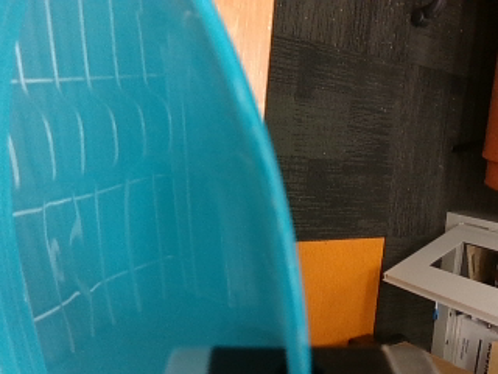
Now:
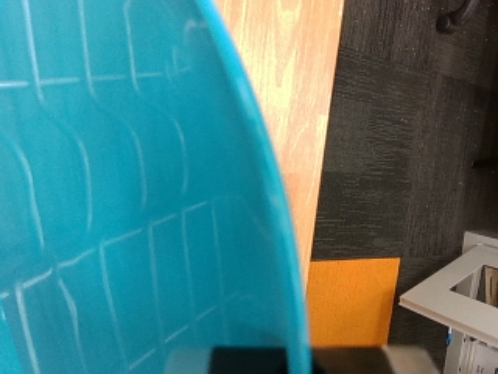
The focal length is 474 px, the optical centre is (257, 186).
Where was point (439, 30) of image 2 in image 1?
[414, 23]
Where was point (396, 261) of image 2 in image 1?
[380, 240]
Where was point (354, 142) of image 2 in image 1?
[335, 131]
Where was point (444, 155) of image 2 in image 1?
[423, 140]
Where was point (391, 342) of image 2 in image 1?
[379, 316]
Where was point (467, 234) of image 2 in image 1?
[449, 214]
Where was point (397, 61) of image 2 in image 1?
[374, 54]
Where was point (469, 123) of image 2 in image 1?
[447, 110]
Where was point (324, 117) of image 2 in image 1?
[262, 105]
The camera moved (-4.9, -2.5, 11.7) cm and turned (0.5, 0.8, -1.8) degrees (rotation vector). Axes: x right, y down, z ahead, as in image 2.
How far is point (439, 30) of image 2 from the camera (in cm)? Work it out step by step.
Same point in image 1: (414, 23)
Lens distortion: small
With the camera's turn undone = (414, 23) rotated by (-0.5, -0.8, 1.8) degrees = (411, 33)
Disparity in x = 411 - 439 = -28 px
Pixels from centre = 411 - 257 = 154 px
Depth = (focal length × move right - pixels from centre × move ahead) / disparity = (474 × (-4.9) - 154 × 11.7) / (-28) = (-2322.6 - 1801.8) / (-28) = -4124.4 / (-28) = 147.3 cm
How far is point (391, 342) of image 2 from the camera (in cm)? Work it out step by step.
Same point in image 1: (379, 316)
Lens distortion: small
With the camera's turn undone = (379, 316) rotated by (-0.5, -0.8, 1.8) degrees = (368, 324)
Disparity in x = 368 - 391 = -23 px
Pixels from centre = 368 - 257 = 111 px
Depth = (focal length × move right - pixels from centre × move ahead) / disparity = (474 × (-4.9) - 111 × 11.7) / (-23) = (-2322.6 - 1298.7) / (-23) = -3621.3 / (-23) = 157.4 cm
